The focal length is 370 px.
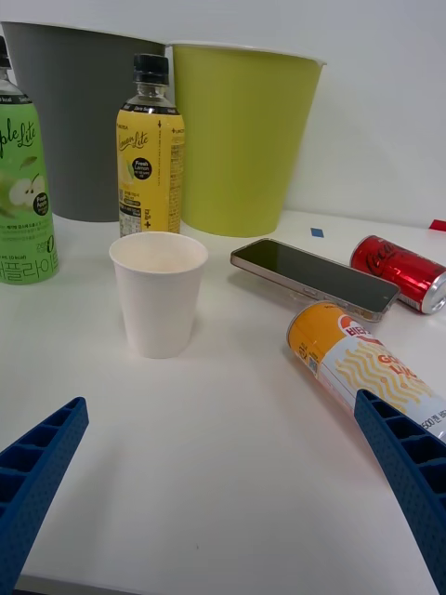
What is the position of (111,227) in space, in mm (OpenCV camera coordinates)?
(-156, -100, 513)

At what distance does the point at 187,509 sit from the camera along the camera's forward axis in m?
0.19

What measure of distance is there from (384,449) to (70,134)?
48.0cm

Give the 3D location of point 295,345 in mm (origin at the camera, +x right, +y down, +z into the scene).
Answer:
(57, 37, 284)

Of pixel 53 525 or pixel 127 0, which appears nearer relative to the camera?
pixel 53 525

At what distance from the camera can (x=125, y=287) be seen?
0.826 ft

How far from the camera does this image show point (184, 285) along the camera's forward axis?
0.828 ft

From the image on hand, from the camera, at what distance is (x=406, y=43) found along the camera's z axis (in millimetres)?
523

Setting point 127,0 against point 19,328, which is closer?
point 19,328

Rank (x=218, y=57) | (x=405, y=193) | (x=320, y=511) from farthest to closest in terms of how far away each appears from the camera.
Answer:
(x=405, y=193) → (x=218, y=57) → (x=320, y=511)

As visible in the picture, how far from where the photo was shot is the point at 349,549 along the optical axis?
18.3 cm

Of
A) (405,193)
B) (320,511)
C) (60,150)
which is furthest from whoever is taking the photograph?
(405,193)

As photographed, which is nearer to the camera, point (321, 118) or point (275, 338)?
point (275, 338)

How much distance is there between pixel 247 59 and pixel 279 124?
8.4 centimetres

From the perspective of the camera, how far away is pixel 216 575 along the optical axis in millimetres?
167

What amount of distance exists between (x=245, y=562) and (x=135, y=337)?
16.4cm

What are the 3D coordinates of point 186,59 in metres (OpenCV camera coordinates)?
(-0.042, -0.282, 0.426)

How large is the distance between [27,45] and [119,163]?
19.6cm

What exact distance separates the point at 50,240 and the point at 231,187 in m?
0.24

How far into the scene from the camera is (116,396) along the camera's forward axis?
0.25 m

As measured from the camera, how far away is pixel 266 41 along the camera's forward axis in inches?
21.20

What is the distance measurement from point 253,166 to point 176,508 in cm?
40.7

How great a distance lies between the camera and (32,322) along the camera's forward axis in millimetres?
312
